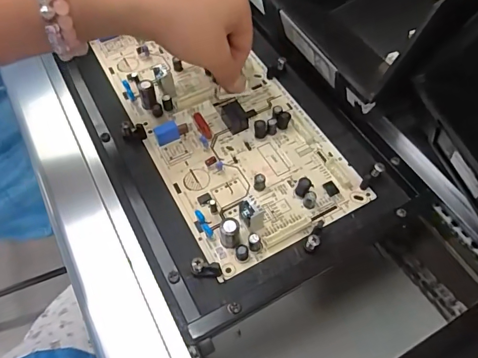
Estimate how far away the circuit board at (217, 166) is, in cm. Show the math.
Endpoints: (125, 35), (251, 267)
Physical size ≈ 21.7 cm
Size in pixels = √((251 - 125)² + (267 - 35)²) = 264 px
Focal length ≈ 400 px
Depth = focal length · physical size / size in pixels = 400 · 21.7 / 264 = 32.9 cm
